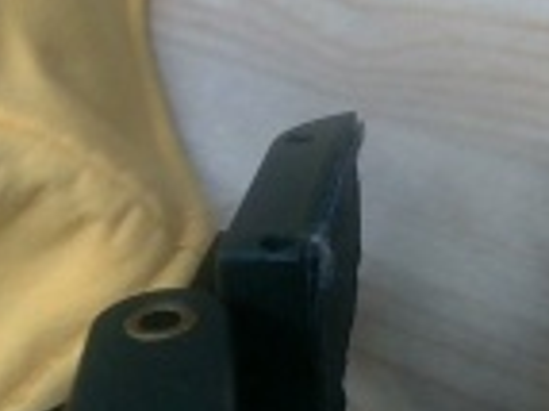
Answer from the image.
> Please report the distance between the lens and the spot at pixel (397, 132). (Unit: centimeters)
approximately 12.6 centimeters
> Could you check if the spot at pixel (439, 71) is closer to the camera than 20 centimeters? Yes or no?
yes
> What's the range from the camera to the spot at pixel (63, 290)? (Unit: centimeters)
approximately 10.4 centimeters
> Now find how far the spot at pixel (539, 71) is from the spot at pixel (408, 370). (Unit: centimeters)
approximately 5.2 centimeters
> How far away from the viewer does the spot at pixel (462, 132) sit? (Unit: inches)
approximately 4.9 inches
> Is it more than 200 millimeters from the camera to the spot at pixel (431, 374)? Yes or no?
no
